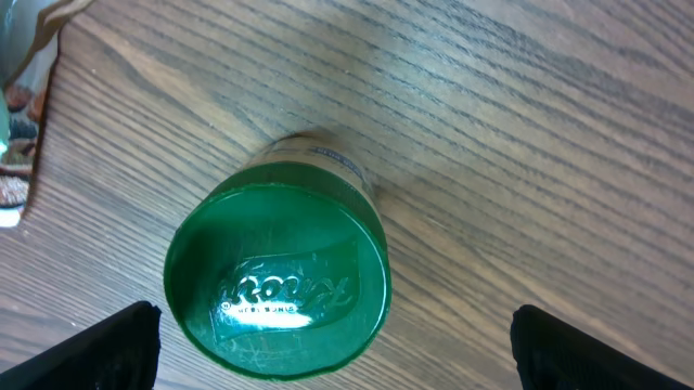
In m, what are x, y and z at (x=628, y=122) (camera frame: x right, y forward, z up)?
(0.138, 0.168, 0.034)

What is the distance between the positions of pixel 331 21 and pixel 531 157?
0.382 feet

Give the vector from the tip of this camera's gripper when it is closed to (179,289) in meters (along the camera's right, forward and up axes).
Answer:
(-0.046, 0.003, 0.008)

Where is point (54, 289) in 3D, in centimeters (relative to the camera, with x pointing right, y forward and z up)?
(-16.4, 19.7, -5.5)

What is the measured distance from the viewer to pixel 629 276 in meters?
0.192

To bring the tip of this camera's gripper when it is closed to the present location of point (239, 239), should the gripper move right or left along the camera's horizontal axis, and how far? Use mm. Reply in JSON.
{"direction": "left", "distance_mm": 28}

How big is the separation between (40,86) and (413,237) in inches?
7.51

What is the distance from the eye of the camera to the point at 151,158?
0.175 metres

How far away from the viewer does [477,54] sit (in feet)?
0.525

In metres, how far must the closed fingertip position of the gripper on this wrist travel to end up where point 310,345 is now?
0.016

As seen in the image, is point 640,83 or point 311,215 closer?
point 311,215

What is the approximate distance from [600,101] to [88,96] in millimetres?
244

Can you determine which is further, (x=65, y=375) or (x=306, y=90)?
(x=306, y=90)

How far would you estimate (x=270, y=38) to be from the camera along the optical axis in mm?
158

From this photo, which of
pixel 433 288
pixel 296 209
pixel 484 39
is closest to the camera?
pixel 296 209

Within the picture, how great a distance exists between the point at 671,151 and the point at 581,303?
0.091m

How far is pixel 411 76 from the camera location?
163mm

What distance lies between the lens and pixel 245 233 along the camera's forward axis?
9.4 cm

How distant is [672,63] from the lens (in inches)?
6.31

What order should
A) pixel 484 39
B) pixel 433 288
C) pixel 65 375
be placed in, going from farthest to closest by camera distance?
pixel 433 288, pixel 484 39, pixel 65 375

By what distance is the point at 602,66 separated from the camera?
0.529 feet

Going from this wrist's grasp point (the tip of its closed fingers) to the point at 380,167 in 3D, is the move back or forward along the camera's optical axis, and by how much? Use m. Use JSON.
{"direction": "forward", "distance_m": 0.080}

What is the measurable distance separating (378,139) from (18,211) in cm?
18.4

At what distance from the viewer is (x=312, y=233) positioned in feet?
0.308

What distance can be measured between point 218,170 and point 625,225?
213 millimetres

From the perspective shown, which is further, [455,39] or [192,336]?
[455,39]

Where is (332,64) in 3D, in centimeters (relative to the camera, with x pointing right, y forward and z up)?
(-0.5, 16.1, 5.9)
